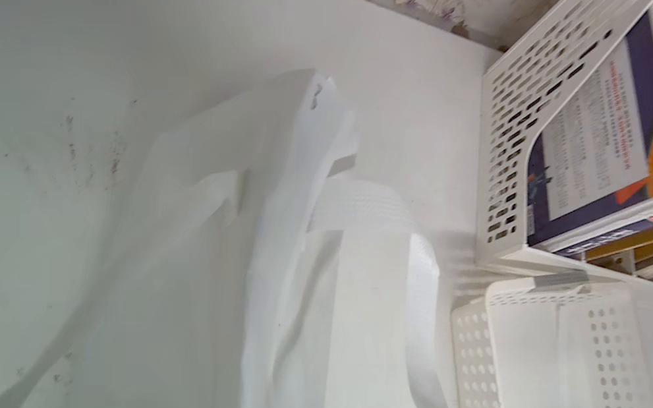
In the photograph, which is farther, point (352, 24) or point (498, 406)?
point (352, 24)

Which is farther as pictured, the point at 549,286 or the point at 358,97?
the point at 358,97

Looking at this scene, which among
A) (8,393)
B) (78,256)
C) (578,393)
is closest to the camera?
(8,393)

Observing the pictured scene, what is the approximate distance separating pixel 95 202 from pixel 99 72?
0.112 m

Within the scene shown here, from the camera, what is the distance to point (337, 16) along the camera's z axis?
21.15 inches

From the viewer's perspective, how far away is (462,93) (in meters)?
0.560

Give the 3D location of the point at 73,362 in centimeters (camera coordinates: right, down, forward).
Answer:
(-17.7, 10.9, 38.1)

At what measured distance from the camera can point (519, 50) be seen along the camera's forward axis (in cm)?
50.4

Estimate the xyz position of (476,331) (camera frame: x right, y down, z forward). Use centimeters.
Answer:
(14.7, 11.8, 41.2)

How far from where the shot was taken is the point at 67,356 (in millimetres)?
381

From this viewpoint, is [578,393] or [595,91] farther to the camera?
[578,393]

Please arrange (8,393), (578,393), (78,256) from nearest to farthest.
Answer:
(8,393)
(78,256)
(578,393)

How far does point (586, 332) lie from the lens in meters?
0.492

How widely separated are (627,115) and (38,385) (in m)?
0.492

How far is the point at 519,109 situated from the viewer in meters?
0.478

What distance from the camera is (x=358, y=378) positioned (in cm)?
42.7

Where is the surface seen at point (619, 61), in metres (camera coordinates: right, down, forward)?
(0.261, -0.121, 0.348)

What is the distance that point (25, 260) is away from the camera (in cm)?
39.2

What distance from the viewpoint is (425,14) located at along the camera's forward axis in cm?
60.2

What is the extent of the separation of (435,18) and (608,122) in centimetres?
32.3

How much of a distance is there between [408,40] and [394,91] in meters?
0.078

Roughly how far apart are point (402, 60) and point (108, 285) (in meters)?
0.375

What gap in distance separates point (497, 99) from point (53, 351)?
0.489 metres
